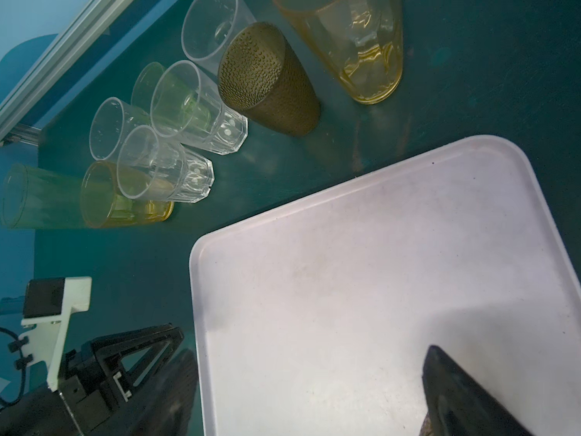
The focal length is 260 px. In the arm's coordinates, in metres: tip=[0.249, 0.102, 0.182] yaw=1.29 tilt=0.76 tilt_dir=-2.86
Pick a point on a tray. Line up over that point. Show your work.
Tray: pixel (417, 256)
Spot straight below the gripper: (386, 306)
Offset right in the picture ≈ 0.029 m
Offset up in the picture ≈ 0.044 m
Picture right, in the arm's axes = (cos(yaw), sin(yaw)) = (cos(1.29), sin(1.29)) = (0.277, 0.961)
Picture up, in the arm's axes = (-sin(yaw), cos(yaw)) = (-0.961, 0.277)
Move = offset right × picture right + offset up × picture up = 0.029 × (0.277, 0.961) + 0.044 × (-0.961, 0.277) = (-0.034, 0.040) m
Goal = tip + move = (0.249, 0.102) + (-0.034, 0.040) = (0.215, 0.142) m
Length of the move = √((-0.034)² + 0.040²) = 0.052 m
Lined up before moving (within 0.02 m)? 0.052 ≥ 0.02, so no
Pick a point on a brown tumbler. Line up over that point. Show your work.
Brown tumbler: pixel (266, 87)
Spot straight below the gripper: (386, 306)
Offset right in the picture ≈ -0.077 m
Offset up in the picture ≈ 0.176 m
Picture right, in the arm's axes = (cos(yaw), sin(yaw)) = (cos(1.29), sin(1.29)) = (0.277, 0.961)
Picture up, in the arm's axes = (-sin(yaw), cos(yaw)) = (-0.961, 0.277)
Move = offset right × picture right + offset up × picture up = -0.077 × (0.277, 0.961) + 0.176 × (-0.961, 0.277) = (-0.190, -0.025) m
Goal = tip + move = (0.249, 0.102) + (-0.190, -0.025) = (0.059, 0.077) m
Length of the move = √((-0.190)² + (-0.025)²) = 0.192 m
Lined up before moving (within 0.02 m)? 0.192 ≥ 0.02, so no
